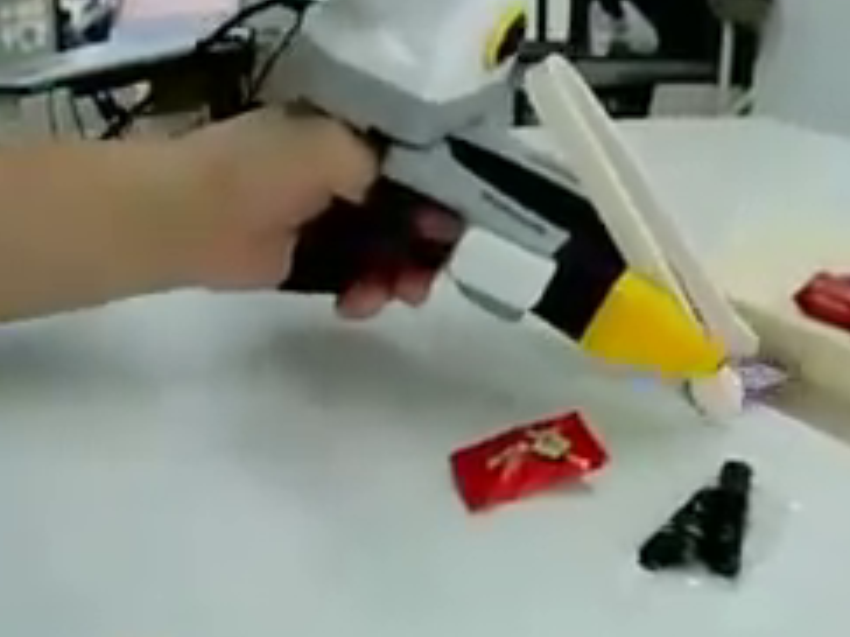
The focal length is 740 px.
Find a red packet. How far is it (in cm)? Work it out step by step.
Location: (519, 463)
Endpoints: (455, 483), (595, 438)
Apparent size = sqrt((595 - 455)^2 + (483 - 438)^2) = 147 px
True size ≈ 4.7 cm
Depth = focal length * true size / apparent size = 740 * 4.7 / 147 = 23.7 cm
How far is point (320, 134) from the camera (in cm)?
24.2
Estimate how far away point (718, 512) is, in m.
0.20
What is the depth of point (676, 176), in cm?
65.3
